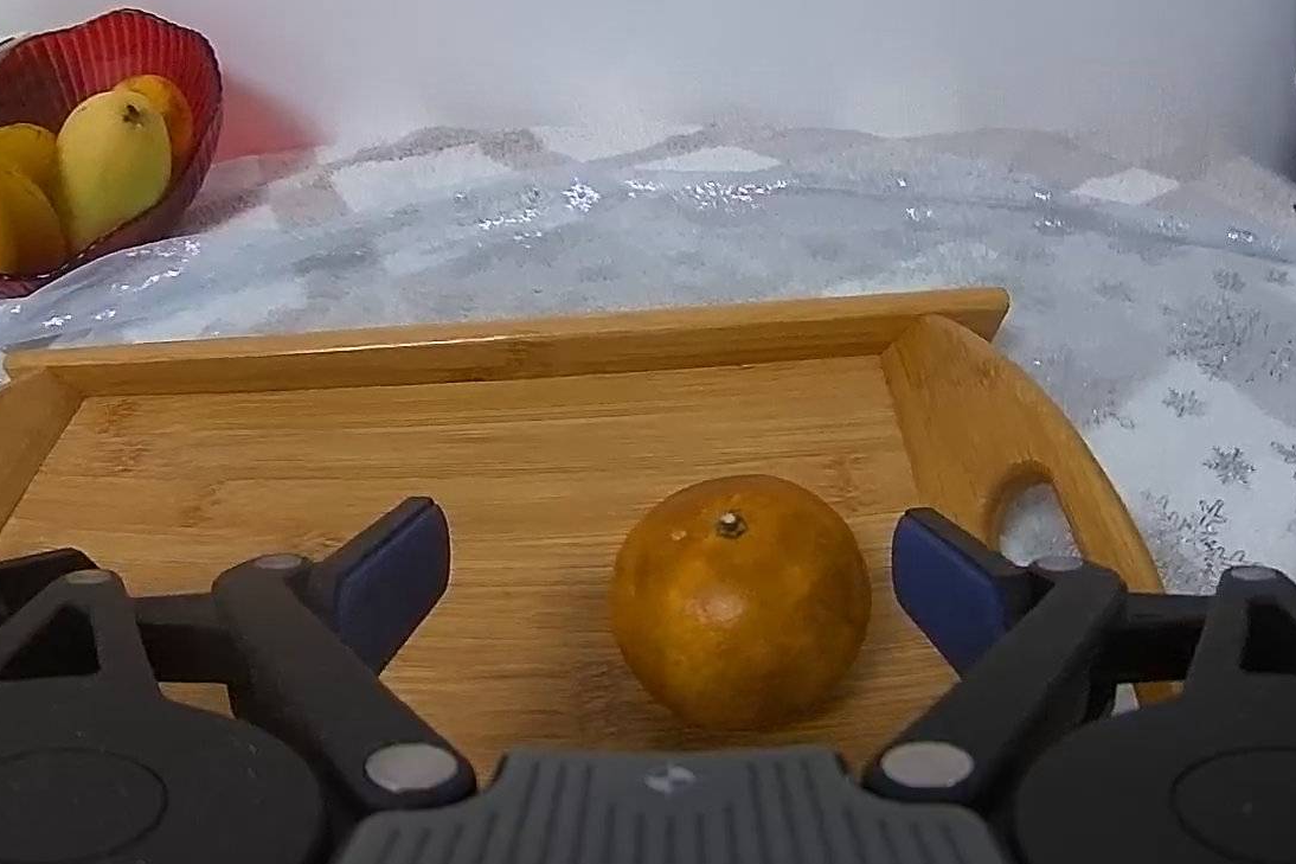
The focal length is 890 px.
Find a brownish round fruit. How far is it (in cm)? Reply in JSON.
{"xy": [739, 584], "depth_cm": 15.8}
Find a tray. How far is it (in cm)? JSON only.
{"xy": [173, 462], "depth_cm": 25.8}
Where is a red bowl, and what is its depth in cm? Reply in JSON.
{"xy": [47, 71], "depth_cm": 48.7}
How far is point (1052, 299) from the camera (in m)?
0.324
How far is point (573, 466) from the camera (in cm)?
24.9
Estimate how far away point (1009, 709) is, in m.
0.064
